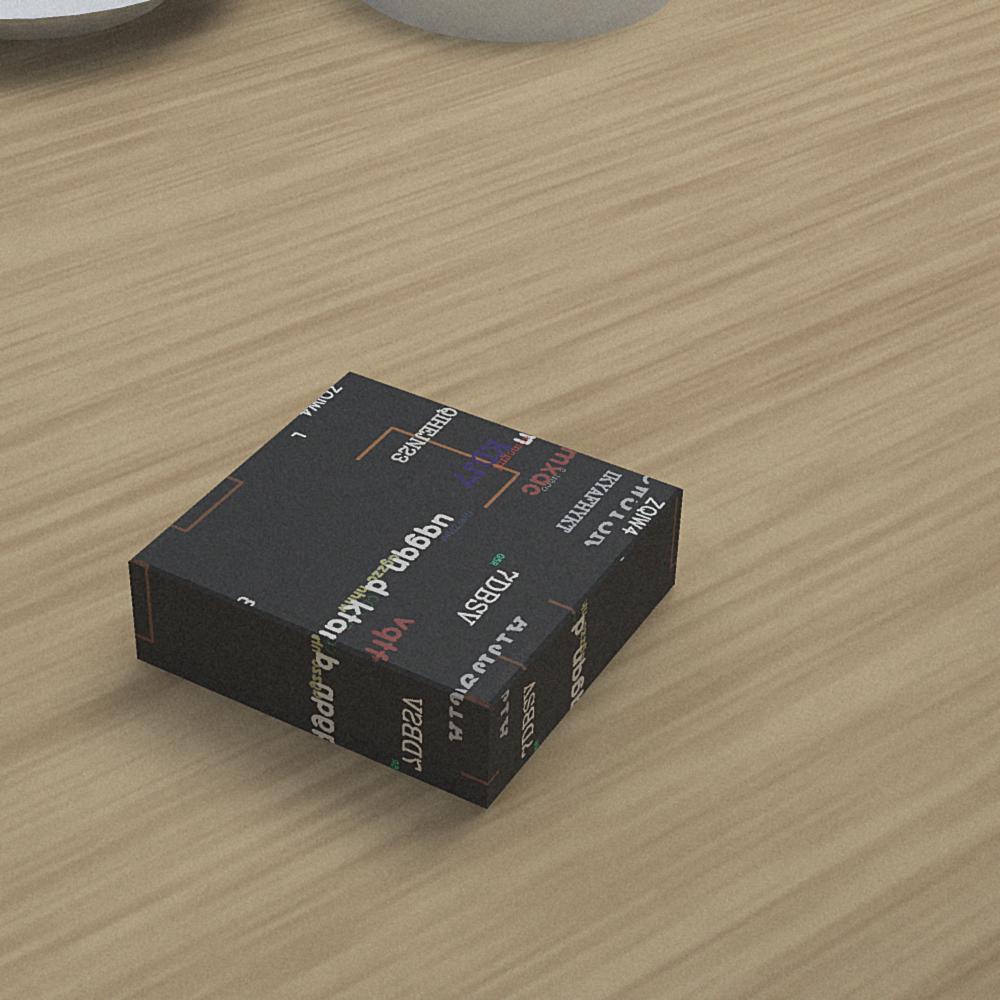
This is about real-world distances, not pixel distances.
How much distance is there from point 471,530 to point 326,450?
0.04 m

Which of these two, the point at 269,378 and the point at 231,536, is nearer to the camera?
the point at 231,536

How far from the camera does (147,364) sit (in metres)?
0.55

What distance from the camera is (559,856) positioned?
42.5 cm

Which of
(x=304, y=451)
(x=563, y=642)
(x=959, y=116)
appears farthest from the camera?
(x=959, y=116)

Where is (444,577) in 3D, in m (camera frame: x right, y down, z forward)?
(-0.011, 0.015, 0.447)

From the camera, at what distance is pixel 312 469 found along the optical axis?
0.47 metres

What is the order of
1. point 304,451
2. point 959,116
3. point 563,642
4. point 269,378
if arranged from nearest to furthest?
1. point 563,642
2. point 304,451
3. point 269,378
4. point 959,116

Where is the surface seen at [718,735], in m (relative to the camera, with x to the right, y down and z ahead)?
(0.043, 0.047, 0.452)

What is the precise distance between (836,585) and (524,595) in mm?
83

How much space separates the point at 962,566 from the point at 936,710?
0.05 metres

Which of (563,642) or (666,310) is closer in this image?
(563,642)

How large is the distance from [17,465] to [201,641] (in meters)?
0.09

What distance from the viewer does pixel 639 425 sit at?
537 millimetres

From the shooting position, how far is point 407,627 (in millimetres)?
435

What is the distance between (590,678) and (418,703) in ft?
0.16

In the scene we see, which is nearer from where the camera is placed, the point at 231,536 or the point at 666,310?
the point at 231,536

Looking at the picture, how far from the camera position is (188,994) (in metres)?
0.40

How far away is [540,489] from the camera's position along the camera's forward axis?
1.545 feet

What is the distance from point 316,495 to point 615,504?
6.1 cm

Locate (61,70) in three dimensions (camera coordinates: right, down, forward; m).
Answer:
(-0.130, -0.128, 0.677)

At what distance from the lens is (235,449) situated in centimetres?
52.6

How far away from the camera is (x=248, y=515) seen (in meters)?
0.46
